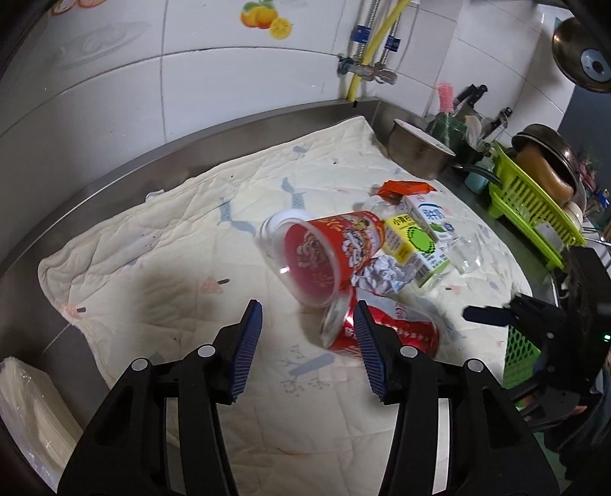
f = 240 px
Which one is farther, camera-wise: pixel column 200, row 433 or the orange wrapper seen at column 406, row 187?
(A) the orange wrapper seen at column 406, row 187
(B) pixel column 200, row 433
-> (A)
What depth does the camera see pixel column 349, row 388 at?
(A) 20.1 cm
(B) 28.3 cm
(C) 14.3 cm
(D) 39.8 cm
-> (A)
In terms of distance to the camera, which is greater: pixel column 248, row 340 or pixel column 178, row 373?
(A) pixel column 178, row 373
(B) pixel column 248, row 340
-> (B)
